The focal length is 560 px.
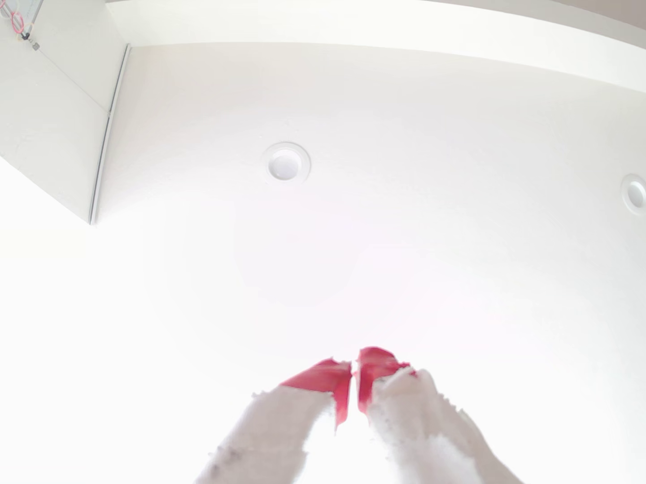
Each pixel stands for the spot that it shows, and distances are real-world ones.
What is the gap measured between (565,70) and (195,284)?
0.475 meters

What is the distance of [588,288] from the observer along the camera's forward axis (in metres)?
0.506

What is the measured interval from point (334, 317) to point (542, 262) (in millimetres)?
213

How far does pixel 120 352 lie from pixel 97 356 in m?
0.025

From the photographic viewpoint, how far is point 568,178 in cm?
53.2

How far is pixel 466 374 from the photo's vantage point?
0.483 meters

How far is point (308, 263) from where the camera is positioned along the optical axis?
1.646 feet

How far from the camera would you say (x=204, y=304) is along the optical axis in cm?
49.1

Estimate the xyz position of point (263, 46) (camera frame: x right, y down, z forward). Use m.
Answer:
(-0.062, -0.209, 0.555)

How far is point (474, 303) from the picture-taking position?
499mm

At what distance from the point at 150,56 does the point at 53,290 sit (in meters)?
0.272

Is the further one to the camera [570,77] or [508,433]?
[570,77]

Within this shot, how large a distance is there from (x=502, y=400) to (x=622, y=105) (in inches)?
15.14

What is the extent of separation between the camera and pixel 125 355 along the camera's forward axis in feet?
1.567

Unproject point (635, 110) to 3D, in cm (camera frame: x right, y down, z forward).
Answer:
(38.9, -16.6, 56.0)

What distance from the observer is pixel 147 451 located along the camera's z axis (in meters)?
0.457

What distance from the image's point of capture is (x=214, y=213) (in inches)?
20.11

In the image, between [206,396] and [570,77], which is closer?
[206,396]

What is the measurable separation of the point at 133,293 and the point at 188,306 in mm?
56

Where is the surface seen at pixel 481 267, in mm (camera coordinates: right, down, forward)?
(150, 24, 507)
